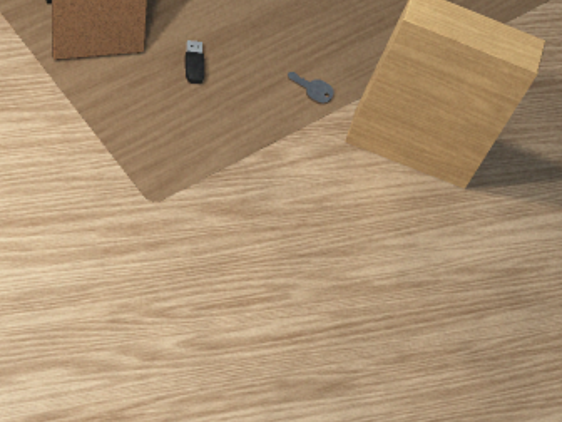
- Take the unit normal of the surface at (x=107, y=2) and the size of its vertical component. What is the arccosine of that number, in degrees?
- ~66°
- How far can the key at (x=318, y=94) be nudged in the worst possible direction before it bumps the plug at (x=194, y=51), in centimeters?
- ~6.9 centimeters
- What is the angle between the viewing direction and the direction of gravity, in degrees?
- ~35°
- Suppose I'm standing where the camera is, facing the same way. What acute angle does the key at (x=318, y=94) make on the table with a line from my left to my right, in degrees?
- ~27°
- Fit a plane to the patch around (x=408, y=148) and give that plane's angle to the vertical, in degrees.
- ~0°
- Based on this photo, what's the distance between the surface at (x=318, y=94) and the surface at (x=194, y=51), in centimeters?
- ~10.4 centimeters
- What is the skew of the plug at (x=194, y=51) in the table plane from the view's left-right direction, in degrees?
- ~87°
